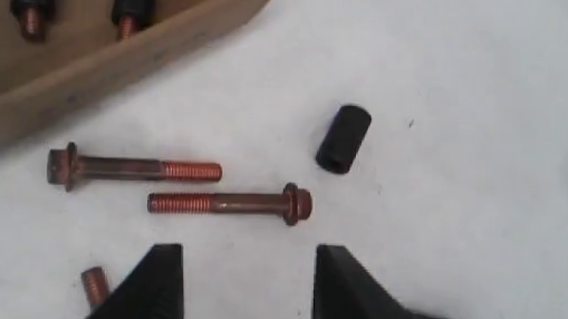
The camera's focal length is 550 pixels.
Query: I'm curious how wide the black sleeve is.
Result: Probably around 1.8 centimeters.
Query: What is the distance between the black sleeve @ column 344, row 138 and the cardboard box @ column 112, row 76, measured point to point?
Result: Close to 11.7 centimeters.
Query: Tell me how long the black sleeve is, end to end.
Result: Estimated 3.6 centimeters.
